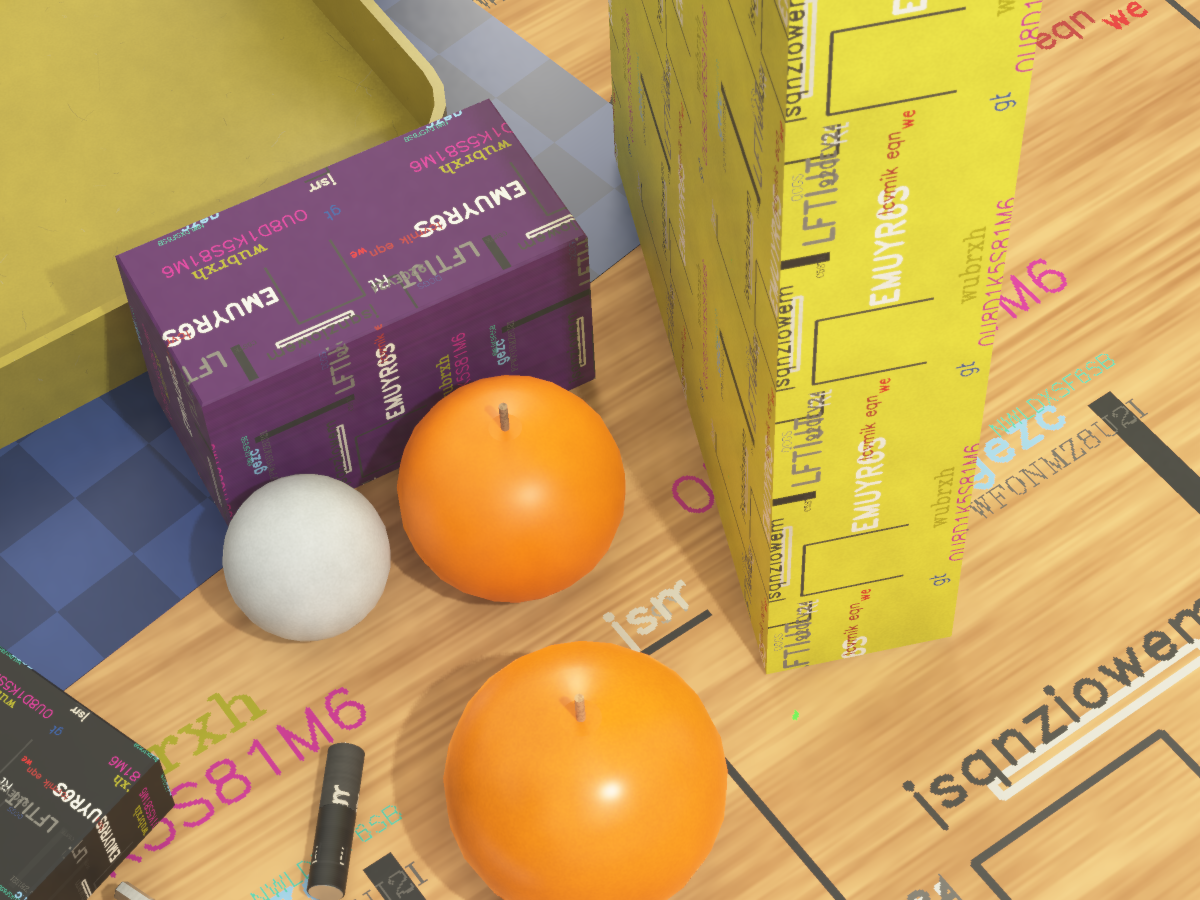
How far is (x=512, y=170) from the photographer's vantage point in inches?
31.24

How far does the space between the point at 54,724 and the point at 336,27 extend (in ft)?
0.957

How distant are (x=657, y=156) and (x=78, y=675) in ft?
0.741

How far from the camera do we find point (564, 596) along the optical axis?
79.1 cm

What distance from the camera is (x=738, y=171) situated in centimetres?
65.3

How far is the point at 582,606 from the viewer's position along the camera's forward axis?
2.588ft

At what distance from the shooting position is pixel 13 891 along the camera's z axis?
0.710 m

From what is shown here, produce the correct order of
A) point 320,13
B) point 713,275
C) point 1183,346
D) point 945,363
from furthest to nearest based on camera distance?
point 320,13 > point 1183,346 > point 713,275 > point 945,363

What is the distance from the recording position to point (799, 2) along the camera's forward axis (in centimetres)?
55.1

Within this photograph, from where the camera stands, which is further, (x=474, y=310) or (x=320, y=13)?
(x=320, y=13)

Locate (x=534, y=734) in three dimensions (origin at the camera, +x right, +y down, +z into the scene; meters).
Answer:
(-0.017, 0.073, 0.687)

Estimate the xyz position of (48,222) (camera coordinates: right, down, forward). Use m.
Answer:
(-0.179, -0.074, 0.876)

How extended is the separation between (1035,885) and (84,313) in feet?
1.137

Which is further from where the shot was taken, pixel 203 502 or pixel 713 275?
pixel 203 502

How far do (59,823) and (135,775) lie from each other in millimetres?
24

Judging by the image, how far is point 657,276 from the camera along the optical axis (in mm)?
839

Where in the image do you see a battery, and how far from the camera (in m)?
(336, 822), 0.739 m

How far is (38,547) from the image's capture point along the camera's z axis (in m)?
0.807

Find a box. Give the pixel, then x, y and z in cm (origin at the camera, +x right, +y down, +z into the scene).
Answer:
[360, 305], at (-6.8, -4.1, 76.6)
